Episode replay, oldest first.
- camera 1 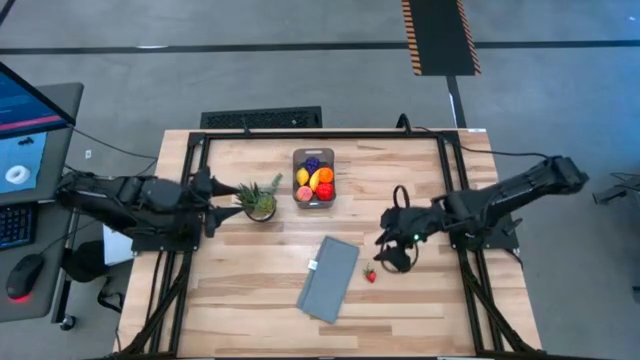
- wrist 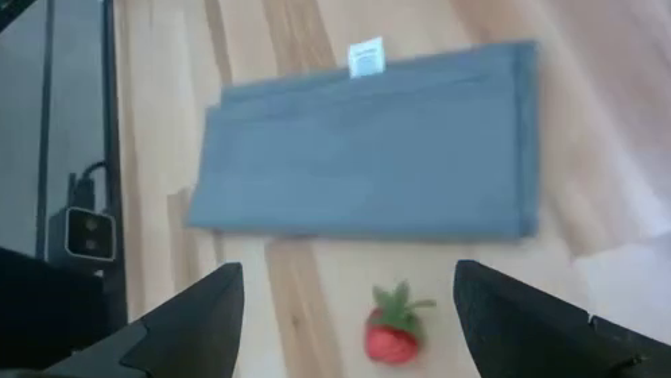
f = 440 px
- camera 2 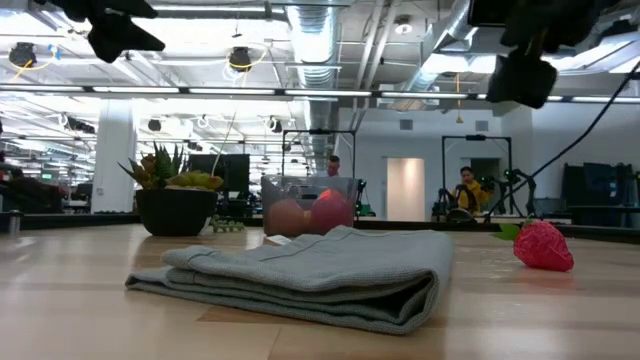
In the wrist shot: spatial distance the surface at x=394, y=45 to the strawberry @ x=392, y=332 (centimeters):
19.3
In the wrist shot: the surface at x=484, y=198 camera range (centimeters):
23.7
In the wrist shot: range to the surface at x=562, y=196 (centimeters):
23.6
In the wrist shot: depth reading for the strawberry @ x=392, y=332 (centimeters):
22.2
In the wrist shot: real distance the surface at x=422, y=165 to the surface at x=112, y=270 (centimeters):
27.4
